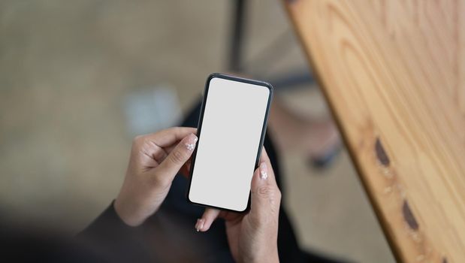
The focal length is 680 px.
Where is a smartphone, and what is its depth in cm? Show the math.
Location: (229, 142)
Opposite edges: (215, 207), (241, 77)
Span in the image = √((241 - 215)² + (207 - 77)²) = 133 px
Actual span ≈ 14.3 cm
Distance = focal length × actual span / span in the image = 680 × 14.3 / 133 = 73.1 cm
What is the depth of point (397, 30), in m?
0.81
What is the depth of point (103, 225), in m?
0.79
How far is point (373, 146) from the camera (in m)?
0.78
